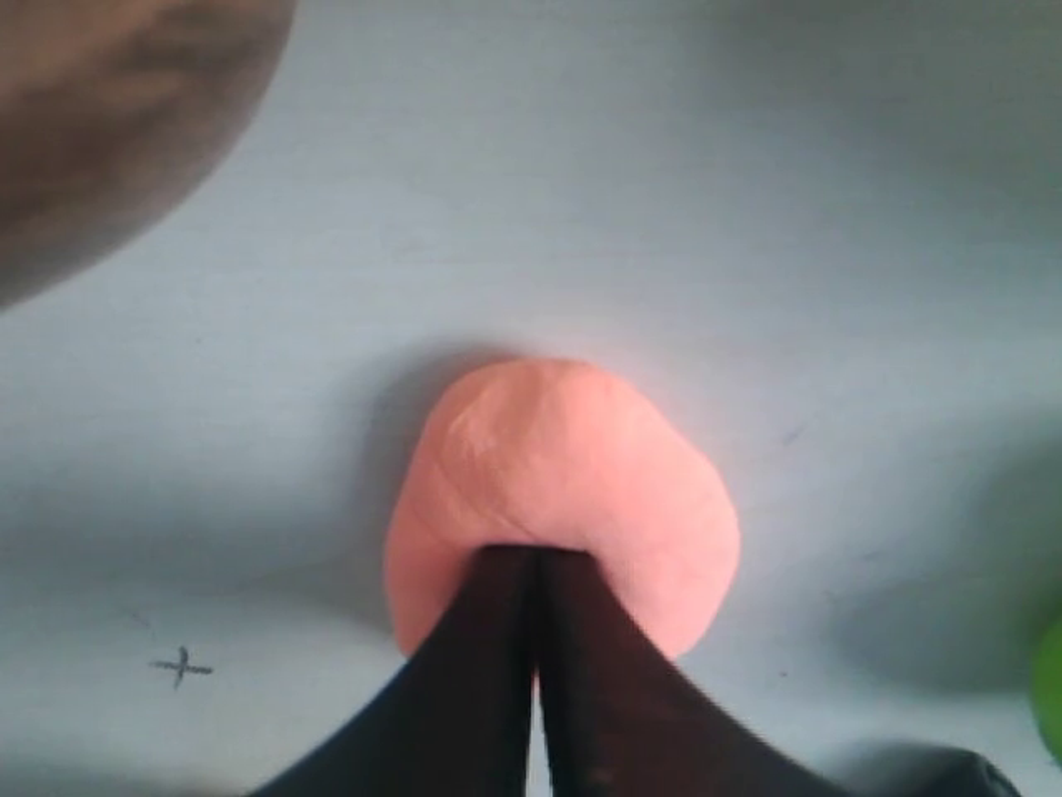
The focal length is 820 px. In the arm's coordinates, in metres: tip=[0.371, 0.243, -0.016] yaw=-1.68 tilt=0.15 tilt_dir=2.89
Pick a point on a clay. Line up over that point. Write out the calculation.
Clay: pixel (540, 452)
Spot straight below the gripper: (539, 540)
Error right in the picture ≈ -0.001 m
Error up in the picture ≈ 0.025 m
Picture right, in the arm's axes = (cos(yaw), sin(yaw)) = (cos(-1.68), sin(-1.68)) = (-0.109, -0.994)
Picture up, in the arm's axes = (-sin(yaw), cos(yaw)) = (0.994, -0.109)
Move = error right · picture right + error up · picture up = -0.001 · (-0.109, -0.994) + 0.025 · (0.994, -0.109) = (0.025, -0.002) m
New position = tip + move = (0.371, 0.243) + (0.025, -0.002) = (0.396, 0.241) m
Length of the move = √(0.025² + (-0.002)²) = 0.025 m
Lined up before moving (within 0.02 m)? 0.025 ≥ 0.02, so no
